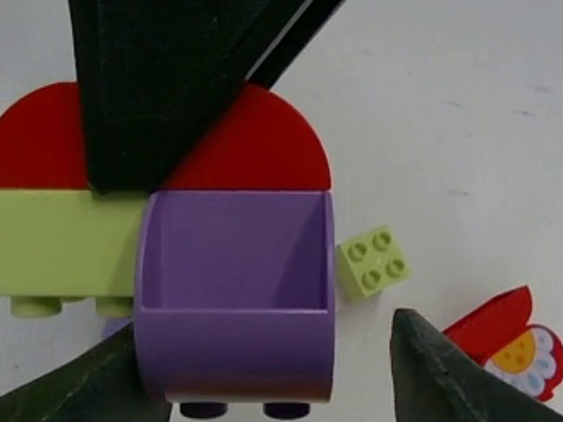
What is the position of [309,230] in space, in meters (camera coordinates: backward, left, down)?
(-0.114, -0.005, 0.003)

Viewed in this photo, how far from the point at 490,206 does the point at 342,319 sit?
132 mm

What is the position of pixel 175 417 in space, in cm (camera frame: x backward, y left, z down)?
(-33.7, 5.3, 10.4)

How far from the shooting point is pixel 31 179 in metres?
0.121

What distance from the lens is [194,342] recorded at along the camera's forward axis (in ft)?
0.357

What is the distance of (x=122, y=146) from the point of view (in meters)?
0.113

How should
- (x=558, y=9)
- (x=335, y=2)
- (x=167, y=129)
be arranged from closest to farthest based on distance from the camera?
(x=167, y=129)
(x=335, y=2)
(x=558, y=9)

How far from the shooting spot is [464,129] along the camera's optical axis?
44.7 cm

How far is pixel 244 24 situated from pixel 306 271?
0.135 ft

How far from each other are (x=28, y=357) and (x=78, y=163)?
238 mm

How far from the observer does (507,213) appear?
1.431 feet

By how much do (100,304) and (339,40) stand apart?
13.67 inches

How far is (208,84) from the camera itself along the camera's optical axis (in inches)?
4.36

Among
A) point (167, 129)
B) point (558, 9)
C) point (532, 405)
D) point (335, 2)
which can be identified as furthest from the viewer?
point (558, 9)

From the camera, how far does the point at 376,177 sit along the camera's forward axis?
416 mm

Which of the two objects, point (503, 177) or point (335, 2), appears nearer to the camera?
point (335, 2)

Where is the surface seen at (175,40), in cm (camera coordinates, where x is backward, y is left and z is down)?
(-11.0, 1.7, -2.7)

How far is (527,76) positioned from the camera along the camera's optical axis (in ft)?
1.574

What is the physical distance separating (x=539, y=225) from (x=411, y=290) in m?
0.110

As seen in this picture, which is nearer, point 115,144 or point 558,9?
point 115,144

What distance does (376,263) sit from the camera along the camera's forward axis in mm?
354

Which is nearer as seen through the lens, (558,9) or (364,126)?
(364,126)

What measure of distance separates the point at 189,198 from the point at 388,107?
1.103ft
